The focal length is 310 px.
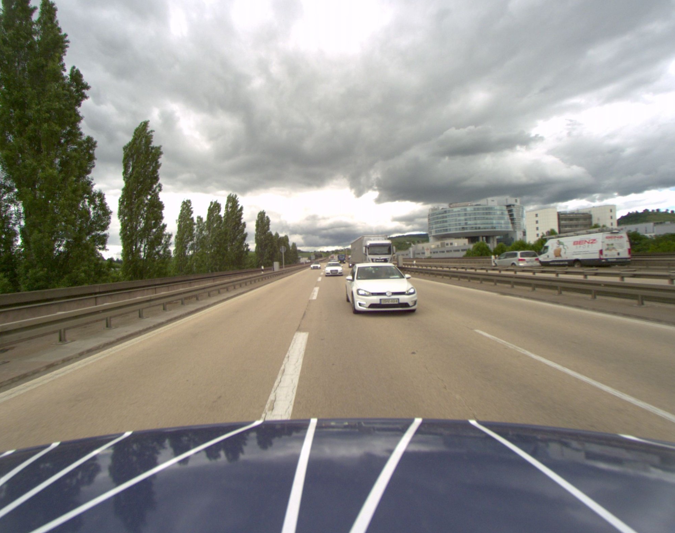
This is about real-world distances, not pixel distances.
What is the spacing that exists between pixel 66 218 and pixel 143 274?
1286cm

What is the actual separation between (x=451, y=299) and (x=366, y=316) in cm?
477

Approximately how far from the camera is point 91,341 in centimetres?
646

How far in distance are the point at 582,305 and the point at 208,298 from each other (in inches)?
540

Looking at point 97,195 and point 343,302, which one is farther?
point 97,195

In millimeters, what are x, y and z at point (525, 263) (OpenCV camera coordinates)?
(14092, -249, 24564)

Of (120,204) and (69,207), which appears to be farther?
(120,204)

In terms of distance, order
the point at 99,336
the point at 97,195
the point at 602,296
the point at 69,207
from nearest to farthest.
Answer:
1. the point at 99,336
2. the point at 602,296
3. the point at 69,207
4. the point at 97,195

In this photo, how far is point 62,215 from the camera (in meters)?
16.1

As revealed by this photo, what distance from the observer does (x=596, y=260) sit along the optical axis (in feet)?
75.6

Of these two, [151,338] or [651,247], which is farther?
[651,247]

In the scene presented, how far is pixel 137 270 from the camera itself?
26584mm

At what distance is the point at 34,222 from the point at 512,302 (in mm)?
23847

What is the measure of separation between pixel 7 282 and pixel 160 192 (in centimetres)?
1694

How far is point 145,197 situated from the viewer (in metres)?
26.9

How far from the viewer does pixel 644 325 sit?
7.41m

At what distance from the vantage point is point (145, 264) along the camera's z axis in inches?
1048

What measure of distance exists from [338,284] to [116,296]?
14.1 metres

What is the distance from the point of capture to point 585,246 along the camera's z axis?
23854 millimetres

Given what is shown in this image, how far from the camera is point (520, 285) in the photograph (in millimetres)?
14392

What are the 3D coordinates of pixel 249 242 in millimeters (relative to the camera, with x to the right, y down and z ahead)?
(-17353, -4663, 58635)

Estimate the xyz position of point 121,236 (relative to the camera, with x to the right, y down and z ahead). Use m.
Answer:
(-20.65, -2.83, 27.86)

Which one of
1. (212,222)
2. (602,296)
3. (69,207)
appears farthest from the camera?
(212,222)
